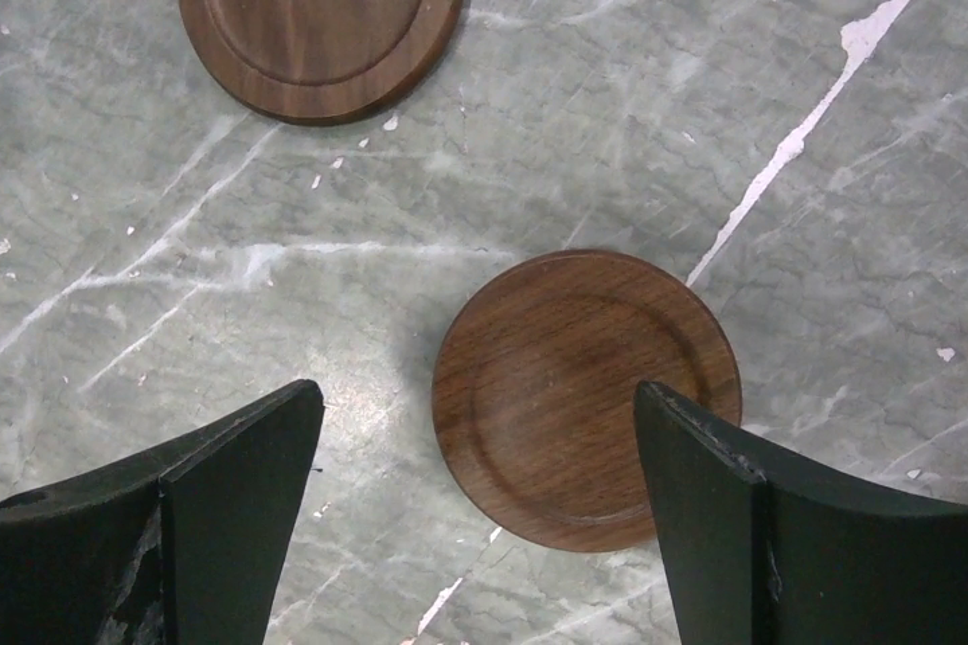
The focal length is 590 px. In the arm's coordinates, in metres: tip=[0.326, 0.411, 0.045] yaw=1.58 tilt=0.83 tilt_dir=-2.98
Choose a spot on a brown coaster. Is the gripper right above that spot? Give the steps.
Brown coaster: pixel (585, 323)
Going straight down, the gripper lands at: (493, 378)
Error right in the image ≈ 0.027 m
Error up in the image ≈ 0.017 m
Image right, in the arm's axes = (cos(yaw), sin(yaw)) = (cos(1.58), sin(1.58)) = (-0.009, 1.000)
Image up, in the arm's axes = (-sin(yaw), cos(yaw)) = (-1.000, -0.009)
Move = error right * image right + error up * image up = 0.027 * (-0.009, 1.000) + 0.017 * (-1.000, -0.009) = (-0.017, 0.027) m
Target = tip + move = (0.326, 0.411) + (-0.017, 0.027) = (0.309, 0.438) m
Distance to move = sqrt((-0.017)^2 + 0.027^2) = 0.032 m
Lined up (within 0.02 m)? 0.032 >= 0.02, so no
